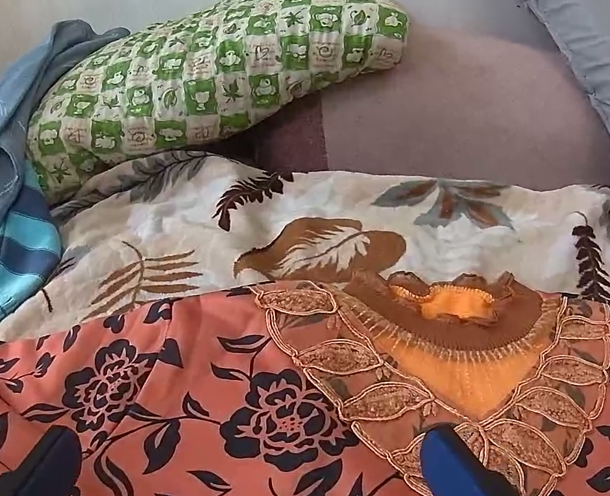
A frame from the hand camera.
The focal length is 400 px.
> please estimate depth for the point at (204, 198)
Give it in cm. No need to be exact.
43 cm.
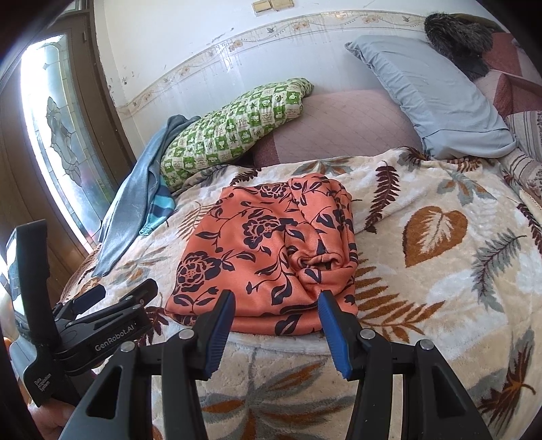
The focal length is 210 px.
> please estimate depth for the point at (298, 247)
Give it in cm. No need to be exact.
23 cm.
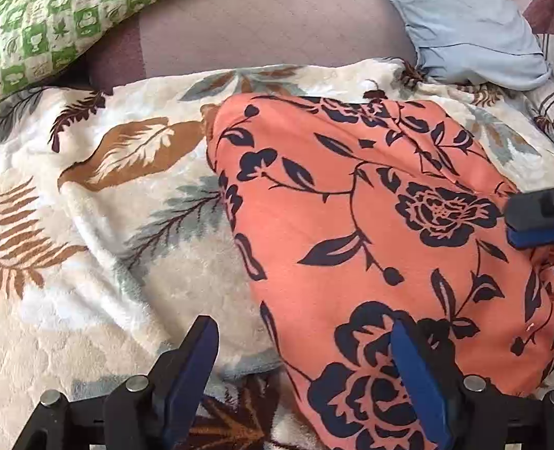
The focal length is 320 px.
> please estimate depth for the point at (324, 69)
Give it in cm. No need to be exact.
40 cm.
